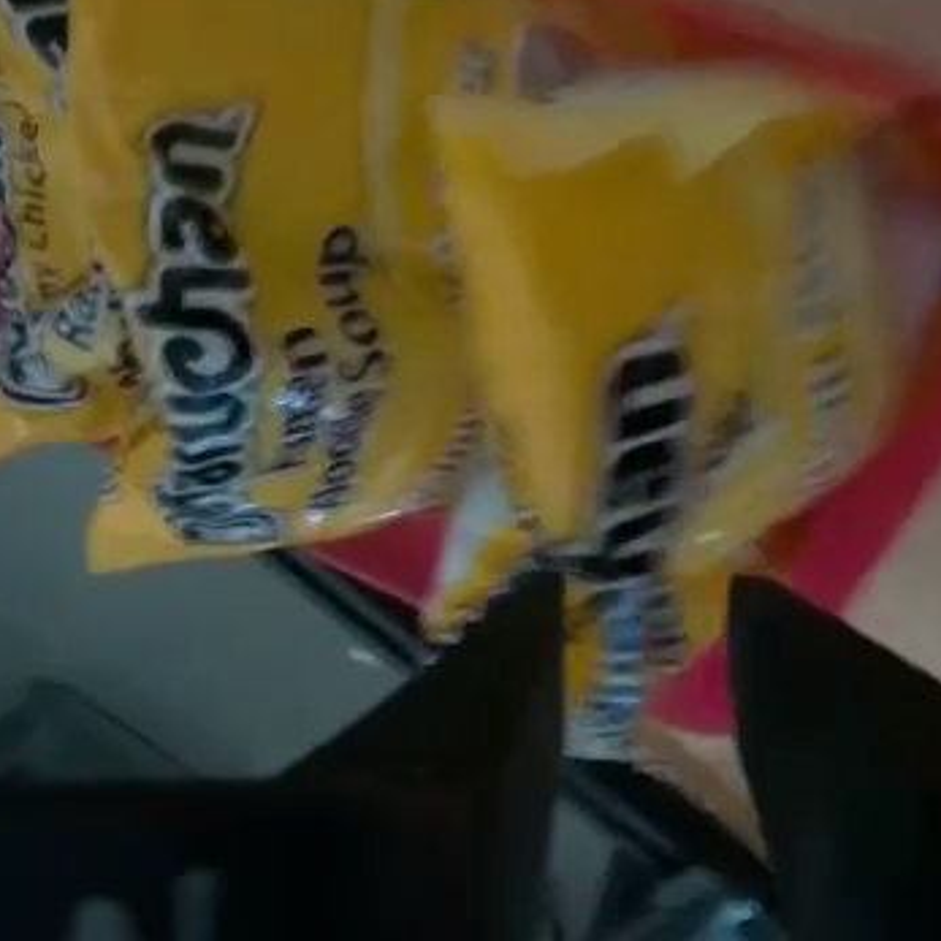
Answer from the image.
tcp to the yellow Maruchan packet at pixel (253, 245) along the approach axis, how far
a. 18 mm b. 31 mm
a
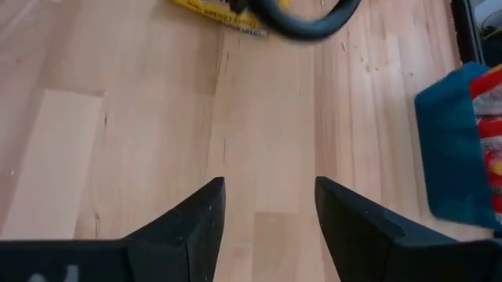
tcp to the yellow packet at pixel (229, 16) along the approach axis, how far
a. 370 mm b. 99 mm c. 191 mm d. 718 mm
c
